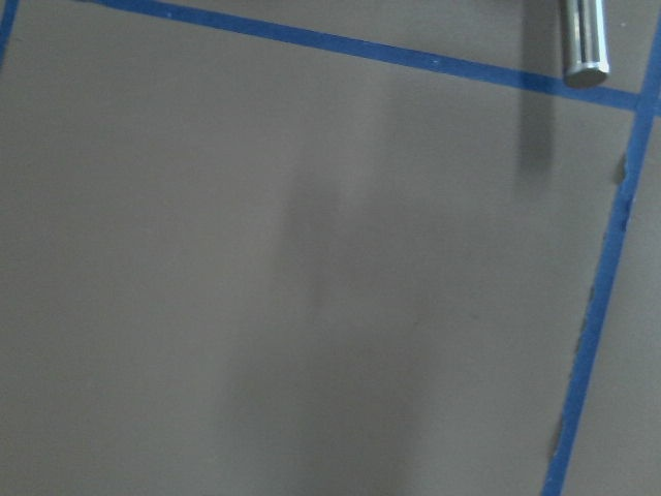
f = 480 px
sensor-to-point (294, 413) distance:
0.285 m
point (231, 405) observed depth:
0.290 m
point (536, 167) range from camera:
0.271 m
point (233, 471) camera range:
0.288 m
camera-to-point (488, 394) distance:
0.271 m
